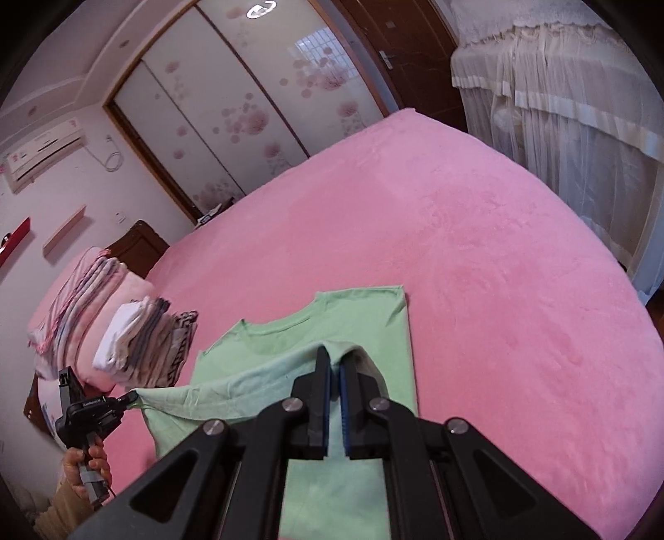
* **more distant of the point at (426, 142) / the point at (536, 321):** the point at (426, 142)
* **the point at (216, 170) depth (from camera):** 195.5 centimeters
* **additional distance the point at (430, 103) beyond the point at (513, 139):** 110.0 centimeters
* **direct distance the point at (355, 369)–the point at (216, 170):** 240.9 centimeters
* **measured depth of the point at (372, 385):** 9.2 centimeters
